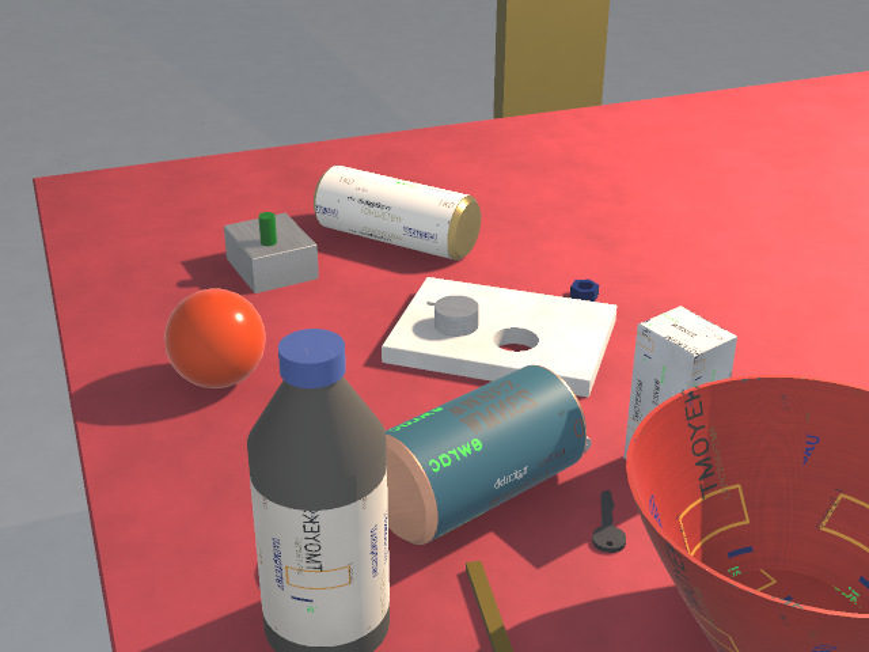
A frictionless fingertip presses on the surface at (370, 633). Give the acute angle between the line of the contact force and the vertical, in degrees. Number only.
89

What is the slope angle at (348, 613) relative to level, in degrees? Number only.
90

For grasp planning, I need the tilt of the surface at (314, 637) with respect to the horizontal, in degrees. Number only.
90

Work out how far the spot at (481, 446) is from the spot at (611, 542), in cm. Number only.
9.4

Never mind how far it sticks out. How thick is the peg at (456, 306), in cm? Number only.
3.2

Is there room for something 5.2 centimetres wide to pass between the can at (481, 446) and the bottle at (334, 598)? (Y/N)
N

